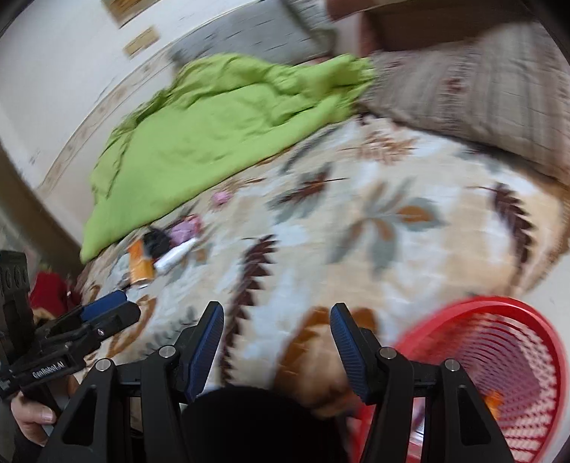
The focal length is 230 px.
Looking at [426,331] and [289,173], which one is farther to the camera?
[289,173]

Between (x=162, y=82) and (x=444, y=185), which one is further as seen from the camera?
(x=162, y=82)

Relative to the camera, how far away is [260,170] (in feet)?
1.82

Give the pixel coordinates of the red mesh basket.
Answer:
[517, 356]

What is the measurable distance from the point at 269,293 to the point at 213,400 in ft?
0.46

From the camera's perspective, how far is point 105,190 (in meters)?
0.67

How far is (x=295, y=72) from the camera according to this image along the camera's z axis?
1.955 ft

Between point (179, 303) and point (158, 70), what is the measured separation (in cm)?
100.1

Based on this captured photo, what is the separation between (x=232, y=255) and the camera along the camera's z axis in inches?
13.69

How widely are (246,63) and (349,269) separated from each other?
0.74 metres

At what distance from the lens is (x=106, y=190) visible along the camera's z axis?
2.175ft

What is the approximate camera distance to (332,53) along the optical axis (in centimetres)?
71.4

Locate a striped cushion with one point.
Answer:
(487,100)

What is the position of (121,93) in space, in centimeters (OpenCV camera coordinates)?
(-73.6, -65.7, 72.0)

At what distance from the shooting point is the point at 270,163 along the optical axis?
0.56 m

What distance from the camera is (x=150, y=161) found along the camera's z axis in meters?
0.66

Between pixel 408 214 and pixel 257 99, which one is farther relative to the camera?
pixel 257 99

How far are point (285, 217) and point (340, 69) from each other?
44.5 centimetres

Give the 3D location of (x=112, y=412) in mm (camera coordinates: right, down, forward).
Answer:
(-52, 53, 38)
